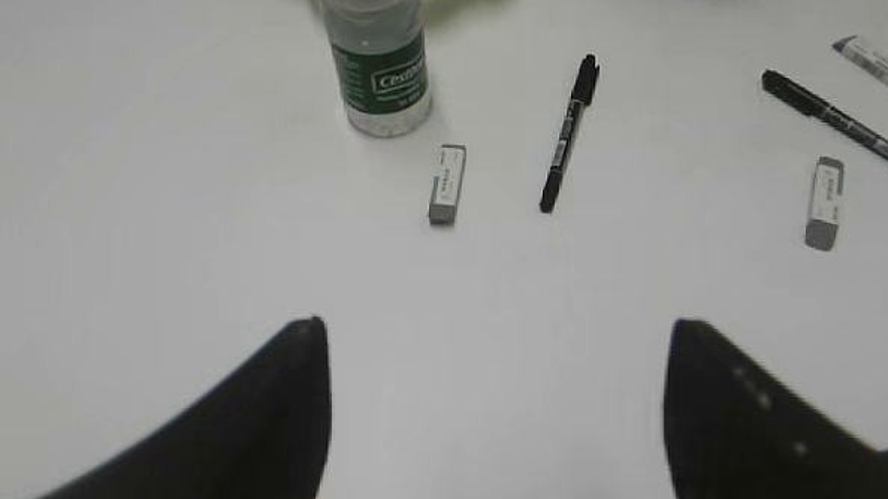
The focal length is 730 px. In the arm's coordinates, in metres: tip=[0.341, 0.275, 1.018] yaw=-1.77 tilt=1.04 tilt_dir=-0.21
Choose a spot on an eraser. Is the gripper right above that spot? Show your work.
Eraser: at (446, 181)
Where the gripper would land: below the picture
Error right in the picture ~ -0.021 m
Error up in the picture ~ 0.228 m
Picture right, in the arm's axes = (cos(yaw), sin(yaw)) = (cos(-1.77), sin(-1.77)) = (-0.198, -0.980)
Picture up, in the arm's axes = (-sin(yaw), cos(yaw)) = (0.980, -0.198)
Move = error right * picture right + error up * picture up = -0.021 * (-0.198, -0.980) + 0.228 * (0.980, -0.198) = (0.228, -0.025) m
New position = tip + move = (0.341, 0.275) + (0.228, -0.025) = (0.569, 0.250) m
Distance to move = sqrt(0.228**2 + (-0.025)**2) = 0.229 m
Lined up (within 0.02 m)? 0.229 >= 0.02, so no
